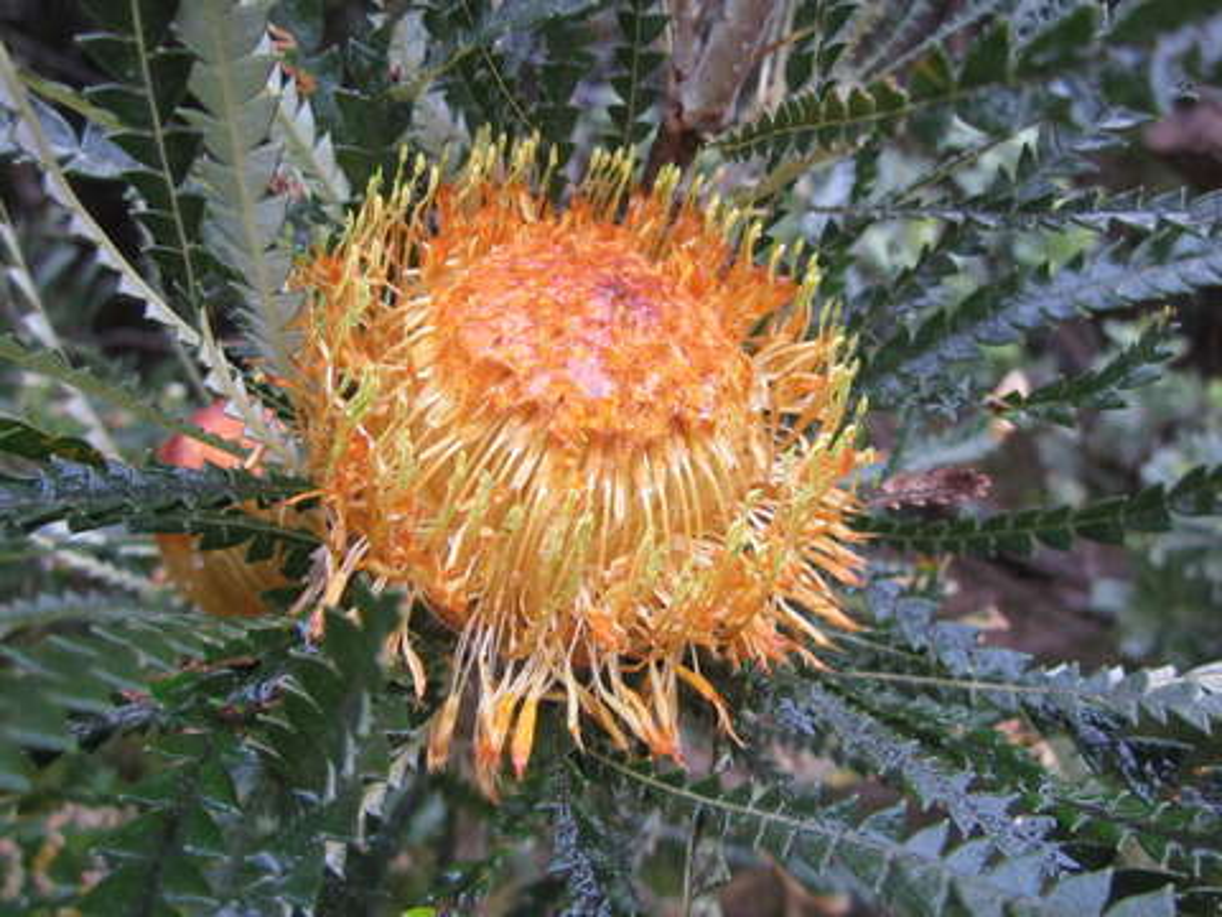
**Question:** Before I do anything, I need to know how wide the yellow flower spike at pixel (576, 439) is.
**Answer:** 3 in.

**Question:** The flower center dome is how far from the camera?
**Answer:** 9 in.

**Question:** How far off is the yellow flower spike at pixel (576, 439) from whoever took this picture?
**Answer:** 9 in.

